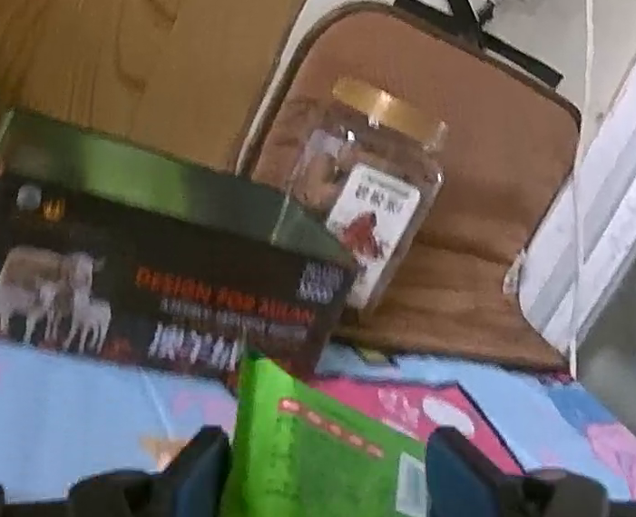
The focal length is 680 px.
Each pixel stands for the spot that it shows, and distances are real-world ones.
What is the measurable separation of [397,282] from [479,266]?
0.132m

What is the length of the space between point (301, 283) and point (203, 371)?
68 mm

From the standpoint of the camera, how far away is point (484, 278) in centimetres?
71.5

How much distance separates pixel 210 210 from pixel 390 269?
0.149m

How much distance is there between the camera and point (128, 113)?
0.472 m

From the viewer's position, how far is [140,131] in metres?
0.483

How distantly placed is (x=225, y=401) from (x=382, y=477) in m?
0.192

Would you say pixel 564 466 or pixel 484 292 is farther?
pixel 484 292

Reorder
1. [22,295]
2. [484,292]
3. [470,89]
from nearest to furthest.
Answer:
[22,295] < [470,89] < [484,292]

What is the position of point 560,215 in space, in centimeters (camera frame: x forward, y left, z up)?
(74.1, -27.7, 5.0)

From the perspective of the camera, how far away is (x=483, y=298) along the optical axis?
0.697m

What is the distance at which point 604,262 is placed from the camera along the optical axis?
29.10 inches

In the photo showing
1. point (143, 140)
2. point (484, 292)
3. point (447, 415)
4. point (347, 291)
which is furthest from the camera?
point (484, 292)

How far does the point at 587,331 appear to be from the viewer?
76.0 centimetres

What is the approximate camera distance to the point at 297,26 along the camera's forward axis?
50.0 cm

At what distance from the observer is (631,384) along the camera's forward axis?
0.699m

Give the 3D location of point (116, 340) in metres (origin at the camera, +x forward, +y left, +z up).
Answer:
(0.320, 0.099, -0.039)

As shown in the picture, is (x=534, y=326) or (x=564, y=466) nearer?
(x=564, y=466)

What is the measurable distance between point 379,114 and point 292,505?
14.02 inches

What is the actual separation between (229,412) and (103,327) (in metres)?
0.075

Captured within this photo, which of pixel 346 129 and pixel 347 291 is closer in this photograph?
pixel 347 291

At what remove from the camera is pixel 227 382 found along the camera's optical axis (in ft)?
1.163

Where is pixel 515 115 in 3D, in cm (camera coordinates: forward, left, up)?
(63.0, -19.1, 14.0)
